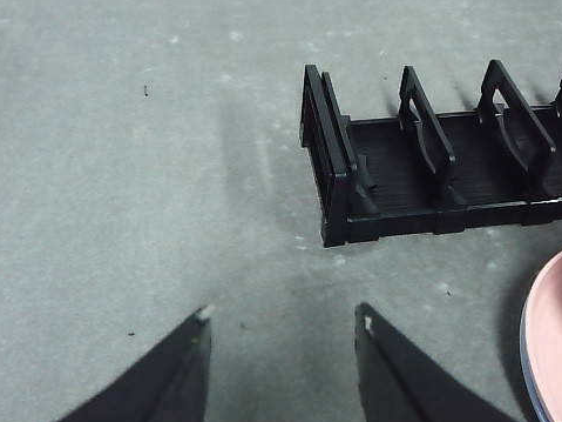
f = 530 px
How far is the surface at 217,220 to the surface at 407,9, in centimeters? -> I'd say 36.0 cm.
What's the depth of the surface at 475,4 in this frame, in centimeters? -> Estimated at 61.2 cm.
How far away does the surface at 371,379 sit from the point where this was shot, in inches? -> I'd estimate 4.1 in.
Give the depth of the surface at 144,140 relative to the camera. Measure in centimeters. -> Somewhere near 46.1 cm.
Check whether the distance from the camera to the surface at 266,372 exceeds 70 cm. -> no
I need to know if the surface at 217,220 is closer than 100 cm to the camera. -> yes
